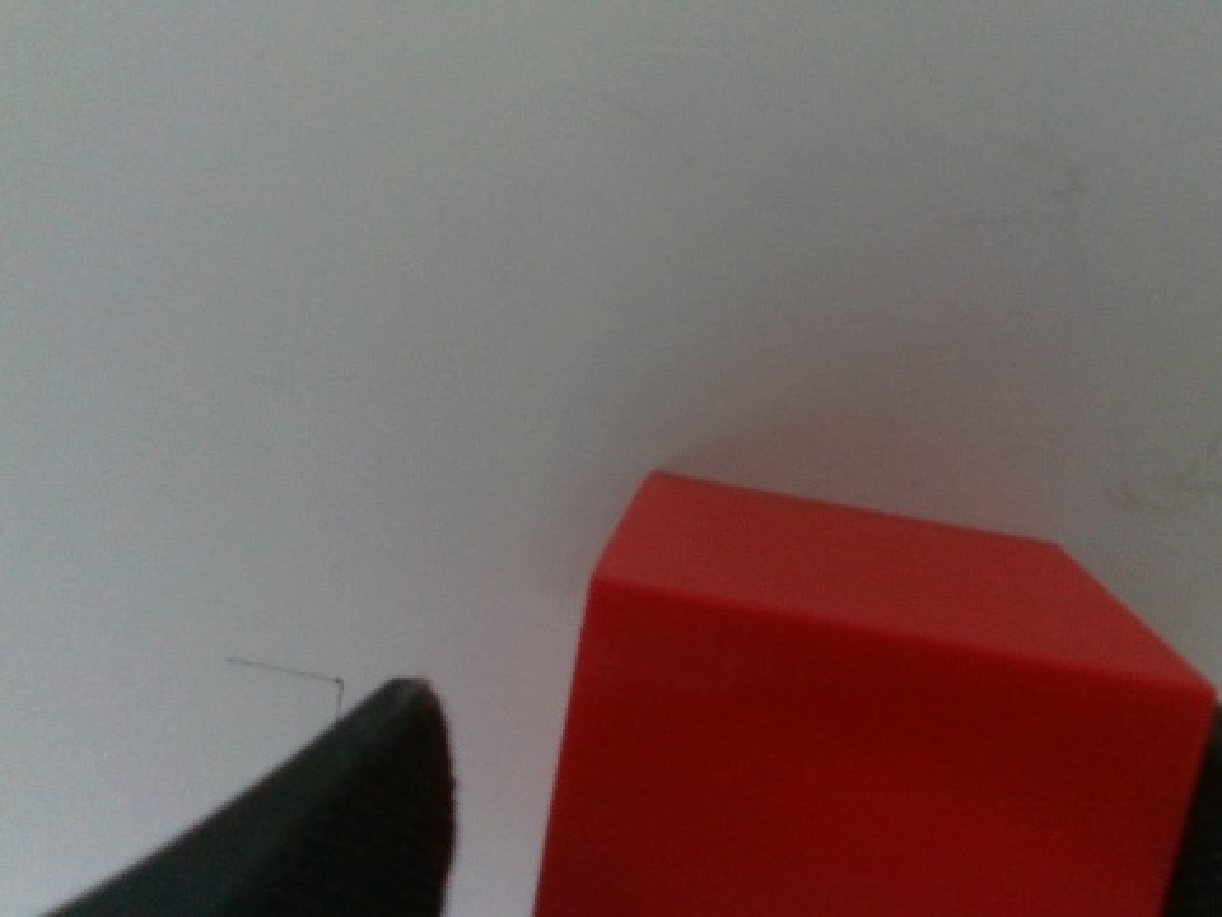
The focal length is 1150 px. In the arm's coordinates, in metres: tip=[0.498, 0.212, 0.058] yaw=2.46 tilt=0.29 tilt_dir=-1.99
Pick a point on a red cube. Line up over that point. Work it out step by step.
Red cube: pixel (859, 689)
Where the gripper would land: (795, 764)
Gap right in the image ≈ 0.006 m
Gap up in the image ≈ 0.013 m
Image right, in the arm's axes = (cos(yaw), sin(yaw)) = (cos(2.46), sin(2.46)) = (-0.777, 0.630)
Image up, in the arm's axes = (-sin(yaw), cos(yaw)) = (-0.630, -0.777)
Move = gap right × image right + gap up × image up = 0.006 × (-0.777, 0.630) + 0.013 × (-0.630, -0.777) = (-0.013, -0.006) m
Goal = tip + move = (0.498, 0.212) + (-0.013, -0.006) = (0.485, 0.206) m
Distance to move = √((-0.013)² + (-0.006)²) = 0.014 m
Lined up already (within 0.02 m)? 0.014 < 0.02, so yes
